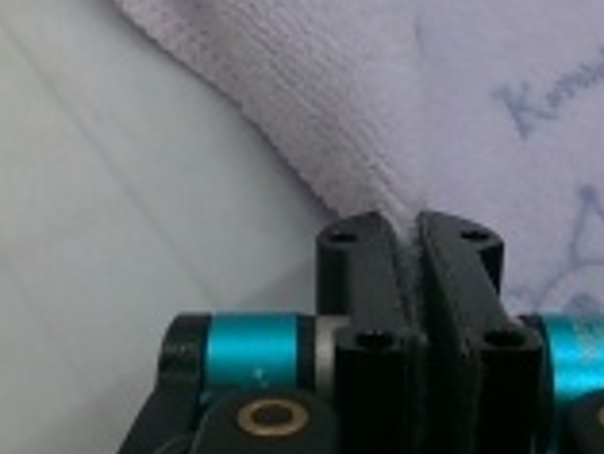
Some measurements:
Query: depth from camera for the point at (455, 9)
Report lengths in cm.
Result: 14.7
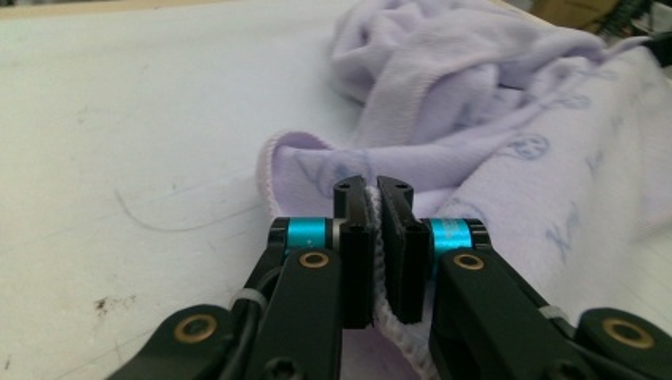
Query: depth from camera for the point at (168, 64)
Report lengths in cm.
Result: 23.2
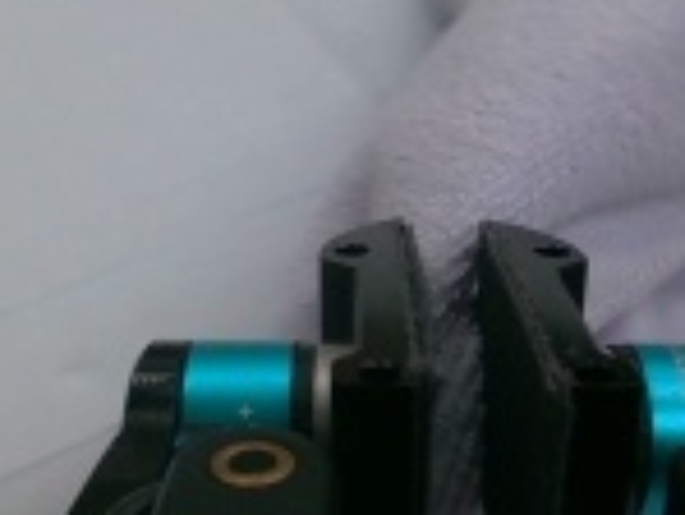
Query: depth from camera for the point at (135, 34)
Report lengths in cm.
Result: 19.6
